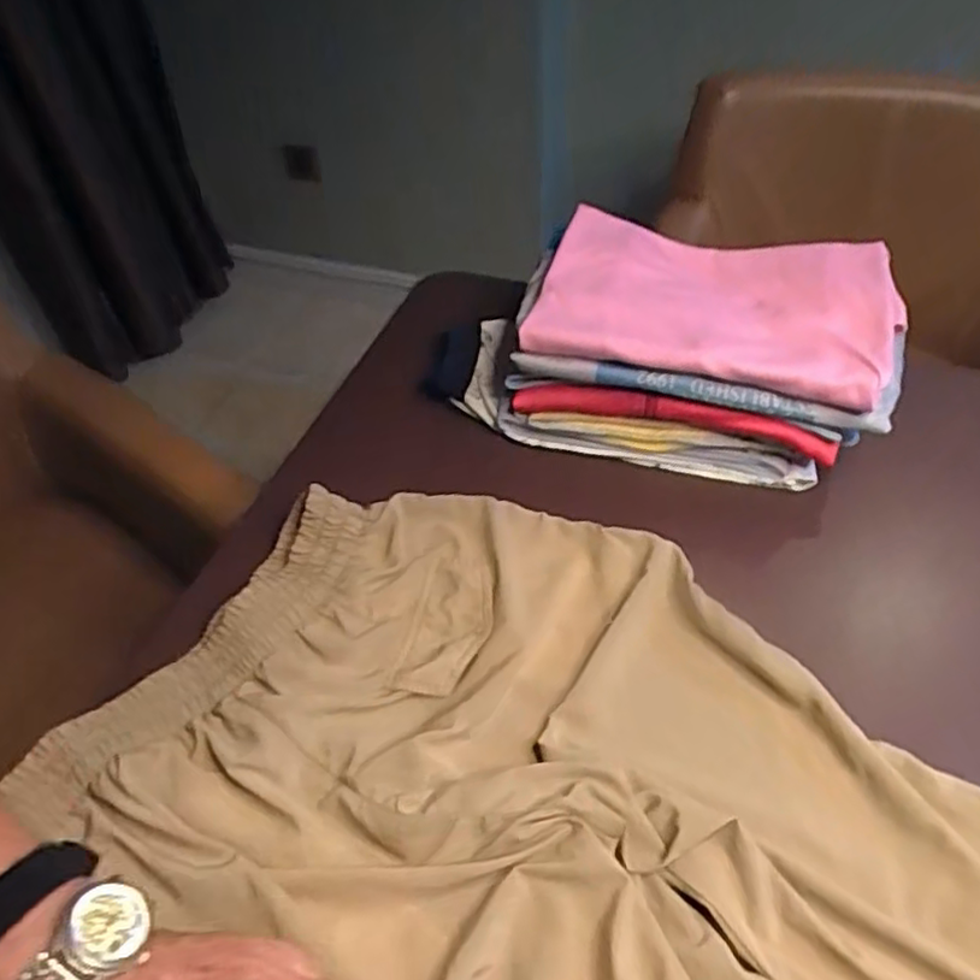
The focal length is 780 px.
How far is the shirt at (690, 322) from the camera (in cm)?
68.1
